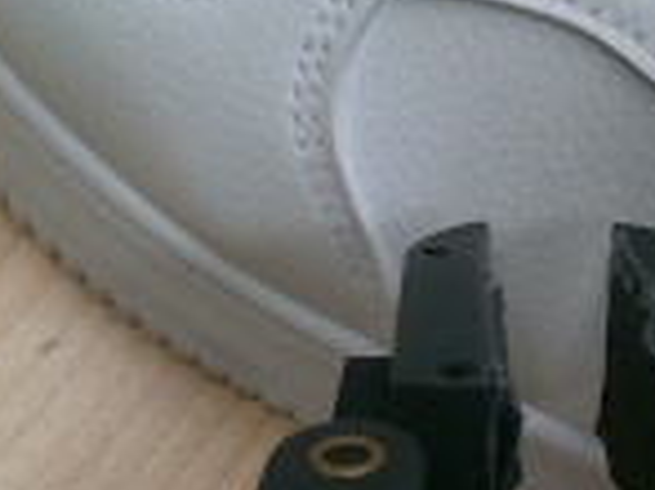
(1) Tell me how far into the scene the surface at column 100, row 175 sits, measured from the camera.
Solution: 4.7 inches
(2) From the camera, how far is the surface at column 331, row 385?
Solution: 5.0 inches
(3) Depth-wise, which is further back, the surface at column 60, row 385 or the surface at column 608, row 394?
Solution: the surface at column 60, row 385
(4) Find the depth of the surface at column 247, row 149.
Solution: 4.1 inches
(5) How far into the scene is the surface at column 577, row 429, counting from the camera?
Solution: 4.2 inches
